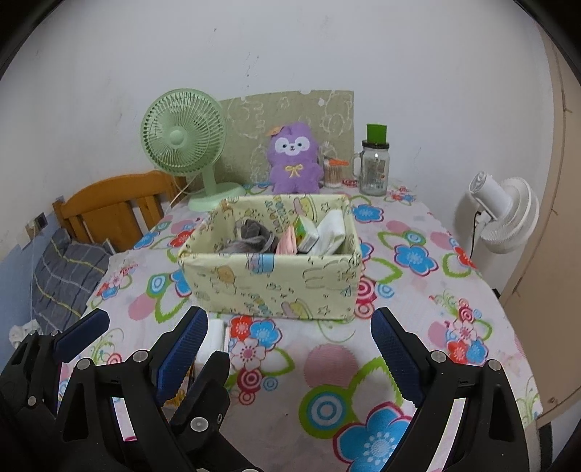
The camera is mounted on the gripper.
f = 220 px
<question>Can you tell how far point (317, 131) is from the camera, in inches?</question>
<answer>23.1</answer>
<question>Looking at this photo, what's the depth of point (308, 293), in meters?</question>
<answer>0.226</answer>
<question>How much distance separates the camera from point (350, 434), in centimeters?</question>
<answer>14.4</answer>
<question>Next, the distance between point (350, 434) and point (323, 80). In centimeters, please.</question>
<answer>73.3</answer>
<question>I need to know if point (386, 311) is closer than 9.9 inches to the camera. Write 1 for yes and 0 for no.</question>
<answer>1</answer>
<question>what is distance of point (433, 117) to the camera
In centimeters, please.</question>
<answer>50.8</answer>
